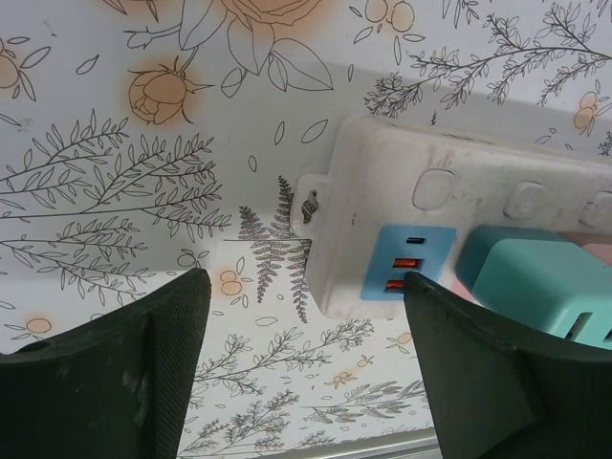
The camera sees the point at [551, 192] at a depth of 14.7 centimeters.
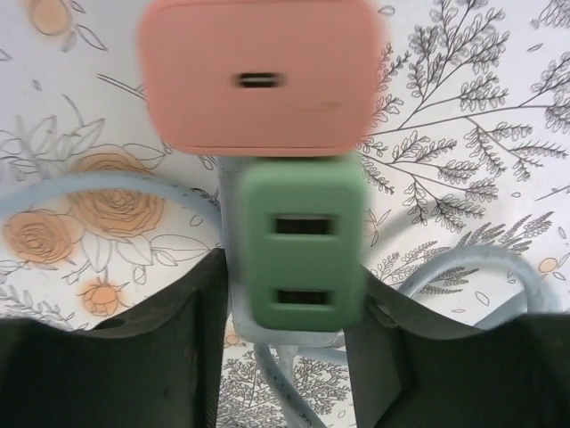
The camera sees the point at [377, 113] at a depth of 13.5 centimeters.
